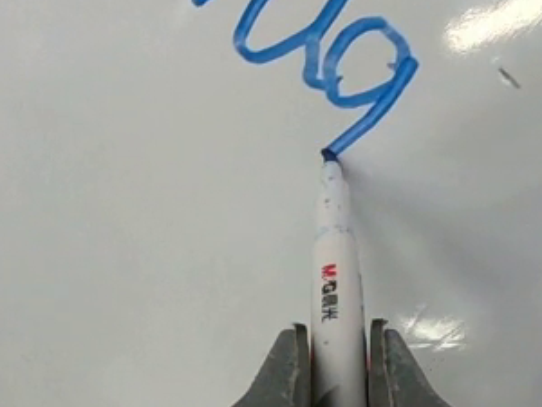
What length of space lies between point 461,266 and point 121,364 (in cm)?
12.5

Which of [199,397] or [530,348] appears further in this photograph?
[199,397]

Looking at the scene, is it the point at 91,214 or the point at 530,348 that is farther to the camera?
the point at 91,214

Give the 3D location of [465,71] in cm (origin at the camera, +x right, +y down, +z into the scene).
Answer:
(4.1, -2.8, 16.3)

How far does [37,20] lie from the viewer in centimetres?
22.5

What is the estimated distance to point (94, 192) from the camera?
234mm

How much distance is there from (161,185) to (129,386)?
0.248 feet

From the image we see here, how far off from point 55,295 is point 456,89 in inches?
6.06

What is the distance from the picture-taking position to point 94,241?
0.790ft

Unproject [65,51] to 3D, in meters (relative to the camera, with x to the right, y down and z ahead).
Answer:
(-0.055, -0.041, 0.223)

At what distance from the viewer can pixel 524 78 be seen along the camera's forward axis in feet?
0.515

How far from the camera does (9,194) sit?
255mm

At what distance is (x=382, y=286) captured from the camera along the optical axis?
0.190 metres

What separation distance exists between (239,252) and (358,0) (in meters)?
0.075

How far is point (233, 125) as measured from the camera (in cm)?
19.9

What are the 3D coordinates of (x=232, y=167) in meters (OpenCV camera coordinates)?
(-0.009, -0.009, 0.204)

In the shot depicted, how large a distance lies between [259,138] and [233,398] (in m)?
0.082

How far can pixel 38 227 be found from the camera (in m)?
0.252

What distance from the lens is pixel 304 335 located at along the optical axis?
13.6 cm
